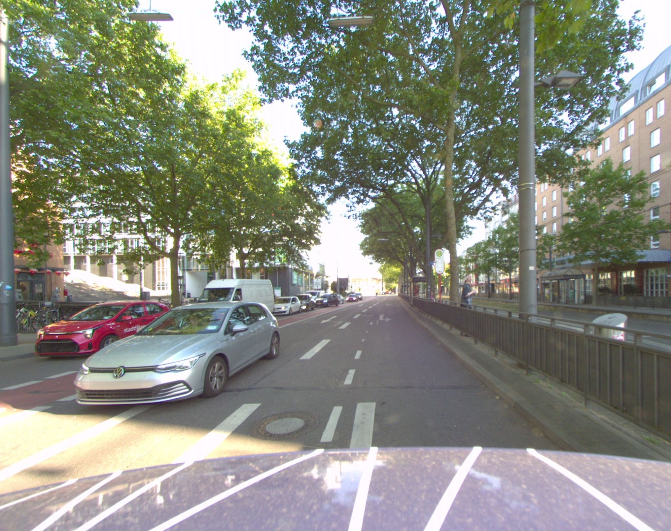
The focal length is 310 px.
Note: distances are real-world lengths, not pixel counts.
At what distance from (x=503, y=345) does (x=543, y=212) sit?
6112 cm

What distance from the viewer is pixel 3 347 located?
33.9 feet

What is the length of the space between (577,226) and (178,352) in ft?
97.6

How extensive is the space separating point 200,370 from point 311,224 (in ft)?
100

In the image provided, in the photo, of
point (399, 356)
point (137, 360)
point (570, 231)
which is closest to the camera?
point (137, 360)

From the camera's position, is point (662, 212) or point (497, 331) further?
point (662, 212)

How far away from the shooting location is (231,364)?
5.40 metres

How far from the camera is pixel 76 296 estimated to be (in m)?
47.1

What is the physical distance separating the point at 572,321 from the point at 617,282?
100 ft

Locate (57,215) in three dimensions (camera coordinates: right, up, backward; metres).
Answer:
(-16.19, 2.80, -20.73)

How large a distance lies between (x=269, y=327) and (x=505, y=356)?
5.14 metres

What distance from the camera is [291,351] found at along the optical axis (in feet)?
29.9

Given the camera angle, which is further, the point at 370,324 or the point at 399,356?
the point at 370,324

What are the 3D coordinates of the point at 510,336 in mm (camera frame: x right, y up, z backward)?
(3125, -1251, -5031)

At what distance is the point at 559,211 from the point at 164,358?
60.4 meters

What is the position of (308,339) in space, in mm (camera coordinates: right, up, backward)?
(-977, -2760, -11403)

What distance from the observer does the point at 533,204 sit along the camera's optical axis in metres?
4.86

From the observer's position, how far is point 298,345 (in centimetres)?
996

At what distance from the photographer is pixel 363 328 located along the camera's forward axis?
1389cm

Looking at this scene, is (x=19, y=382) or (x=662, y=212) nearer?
(x=19, y=382)

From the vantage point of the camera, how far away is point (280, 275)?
61.3 meters

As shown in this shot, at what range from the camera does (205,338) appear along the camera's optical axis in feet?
17.7

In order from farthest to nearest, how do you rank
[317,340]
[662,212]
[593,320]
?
[662,212] → [593,320] → [317,340]
